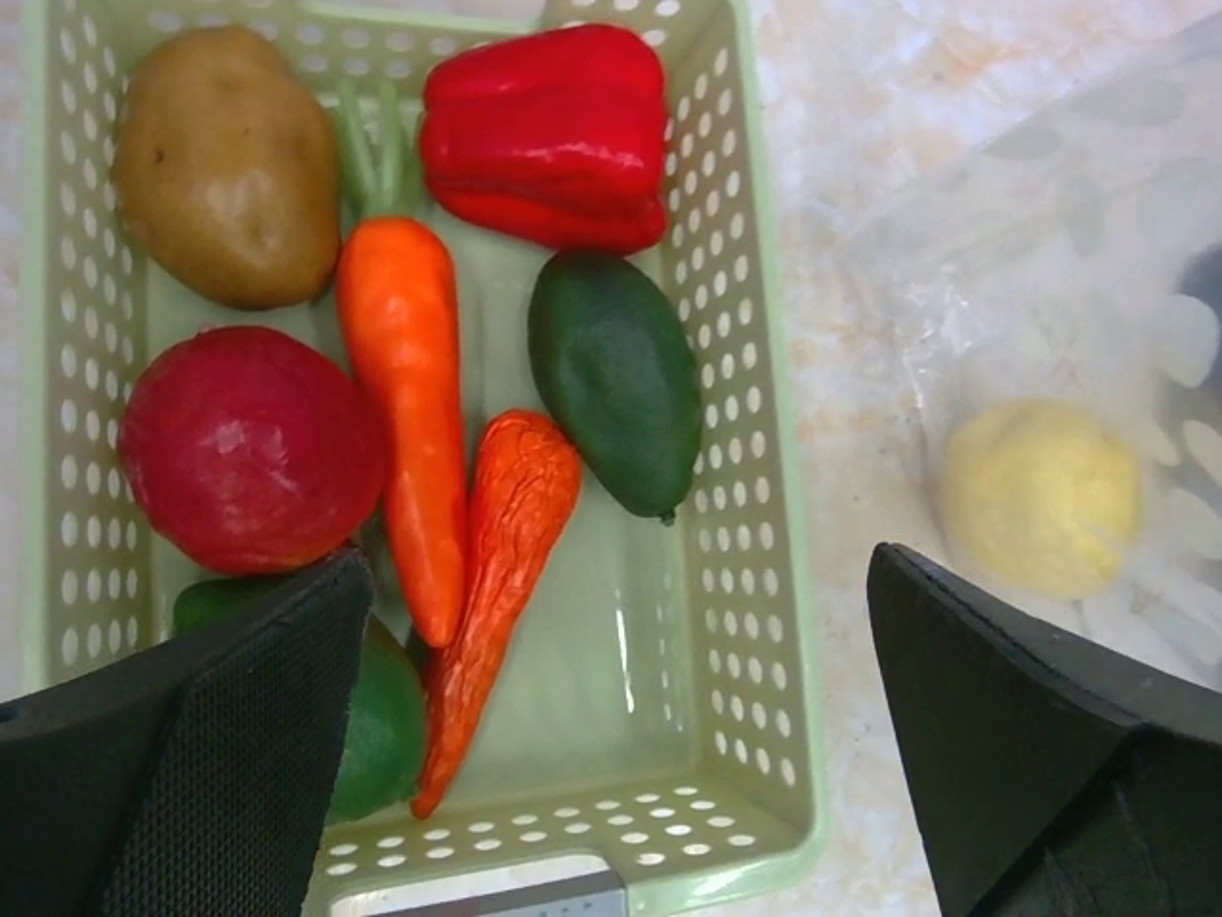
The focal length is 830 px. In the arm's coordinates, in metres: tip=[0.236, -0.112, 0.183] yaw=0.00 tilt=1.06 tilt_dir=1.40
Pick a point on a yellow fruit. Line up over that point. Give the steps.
Yellow fruit: at (1041, 472)
Where the gripper would land: (503, 580)
Offset right in the picture ≈ 0.202 m
Offset up in the picture ≈ 0.042 m
Picture right, in the arm's axes = (cos(yaw), sin(yaw)) = (cos(0.00), sin(0.00)) = (1.000, 0.000)
Picture up, in the arm's axes = (-sin(yaw), cos(yaw)) = (0.000, 1.000)
Move = offset right · picture right + offset up · picture up = 0.202 · (1.000, 0.000) + 0.042 · (0.000, 1.000) = (0.202, 0.042) m
New position = tip + move = (0.236, -0.112) + (0.202, 0.042) = (0.438, -0.070) m
Length of the move = √(0.202² + 0.042²) = 0.206 m
Lined up before the move (within 0.02 m)? 0.206 ≥ 0.02, so no
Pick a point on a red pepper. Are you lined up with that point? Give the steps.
Red pepper: at (547, 104)
Where the gripper would land: (503, 580)
Offset right in the picture ≈ 0.003 m
Offset up in the picture ≈ 0.153 m
Picture right, in the arm's axes = (cos(yaw), sin(yaw)) = (cos(0.00), sin(0.00)) = (1.000, 0.000)
Picture up, in the arm's axes = (-sin(yaw), cos(yaw)) = (0.000, 1.000)
Move = offset right · picture right + offset up · picture up = 0.003 · (1.000, 0.000) + 0.153 · (0.000, 1.000) = (0.003, 0.153) m
New position = tip + move = (0.236, -0.112) + (0.003, 0.153) = (0.239, 0.041) m
Length of the move = √(0.003² + 0.153²) = 0.153 m
Lined up (within 0.02 m)? 0.153 ≥ 0.02, so no
